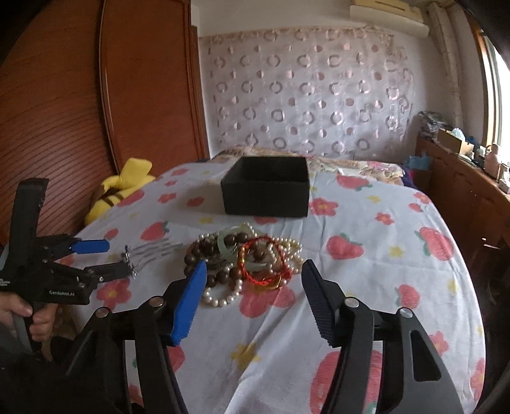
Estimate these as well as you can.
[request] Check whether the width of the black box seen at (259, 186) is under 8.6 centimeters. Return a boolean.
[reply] False
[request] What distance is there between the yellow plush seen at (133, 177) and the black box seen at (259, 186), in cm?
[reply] About 63.7 centimeters.
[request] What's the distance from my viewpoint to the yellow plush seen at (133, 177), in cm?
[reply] About 66.6 centimeters.
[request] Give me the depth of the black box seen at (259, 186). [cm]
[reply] About 26.9 centimeters.
